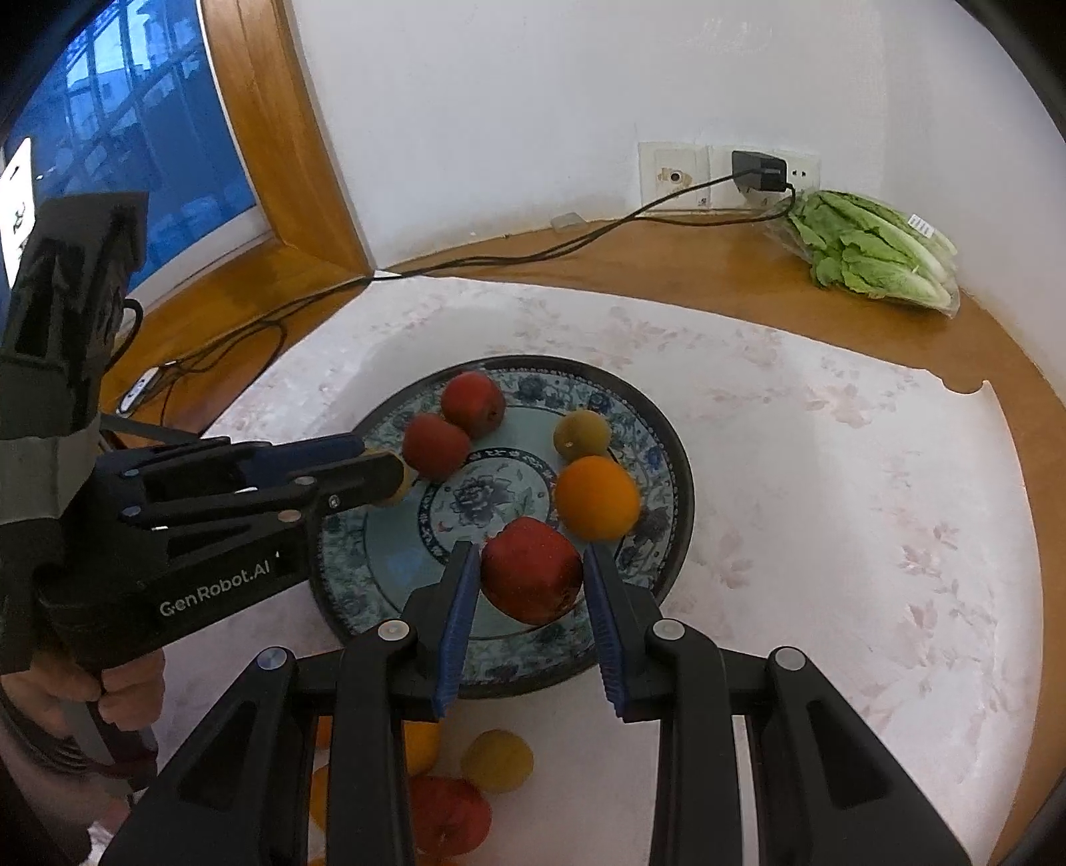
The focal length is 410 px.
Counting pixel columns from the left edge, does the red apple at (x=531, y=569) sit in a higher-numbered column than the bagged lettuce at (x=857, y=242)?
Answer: no
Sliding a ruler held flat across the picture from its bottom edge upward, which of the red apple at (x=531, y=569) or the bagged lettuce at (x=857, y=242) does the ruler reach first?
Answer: the red apple
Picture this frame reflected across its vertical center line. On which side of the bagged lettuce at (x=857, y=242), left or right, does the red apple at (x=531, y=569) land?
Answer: right
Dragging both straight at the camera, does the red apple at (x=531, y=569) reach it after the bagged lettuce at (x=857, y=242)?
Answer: no
